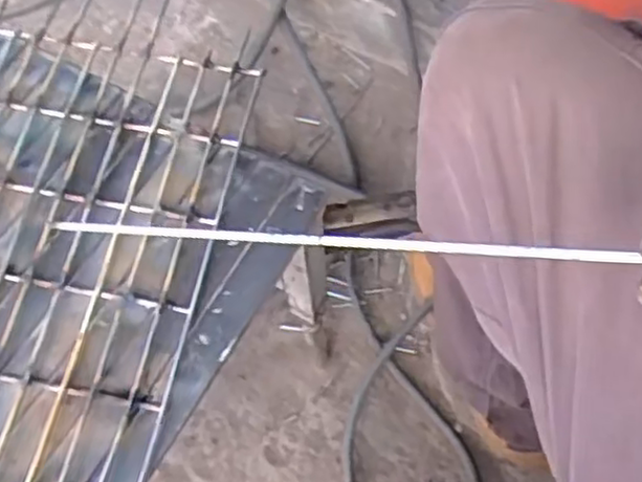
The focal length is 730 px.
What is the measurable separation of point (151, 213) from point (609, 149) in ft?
0.832

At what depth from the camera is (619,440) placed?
305 millimetres

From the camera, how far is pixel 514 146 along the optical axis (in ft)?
1.175

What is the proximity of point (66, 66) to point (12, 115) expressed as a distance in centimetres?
4.8

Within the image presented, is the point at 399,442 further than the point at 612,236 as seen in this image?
Yes

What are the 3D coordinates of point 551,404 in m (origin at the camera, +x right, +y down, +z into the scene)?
(0.108, 0.077, 0.342)

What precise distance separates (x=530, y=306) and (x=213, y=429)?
0.504m

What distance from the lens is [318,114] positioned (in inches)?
36.09

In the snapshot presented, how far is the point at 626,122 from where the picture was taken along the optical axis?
0.345 meters

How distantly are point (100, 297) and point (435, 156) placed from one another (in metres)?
0.202

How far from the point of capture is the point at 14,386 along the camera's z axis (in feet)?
1.315

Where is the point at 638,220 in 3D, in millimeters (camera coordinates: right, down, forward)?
(145, -9, 331)

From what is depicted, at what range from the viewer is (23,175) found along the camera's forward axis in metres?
0.449

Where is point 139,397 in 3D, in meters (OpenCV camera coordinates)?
(-0.096, 0.083, 0.395)

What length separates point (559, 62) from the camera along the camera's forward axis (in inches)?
14.02

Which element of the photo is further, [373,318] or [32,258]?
[373,318]

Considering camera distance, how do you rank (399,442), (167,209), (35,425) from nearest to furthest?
(35,425) → (167,209) → (399,442)

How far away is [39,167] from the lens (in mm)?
451

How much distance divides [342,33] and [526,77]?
0.614 m

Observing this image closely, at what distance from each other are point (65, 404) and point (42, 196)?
127 mm

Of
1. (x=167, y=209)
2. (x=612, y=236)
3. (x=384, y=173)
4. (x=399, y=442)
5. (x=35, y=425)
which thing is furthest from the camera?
(x=384, y=173)

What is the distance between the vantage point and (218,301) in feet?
1.371

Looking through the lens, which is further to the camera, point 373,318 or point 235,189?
point 373,318
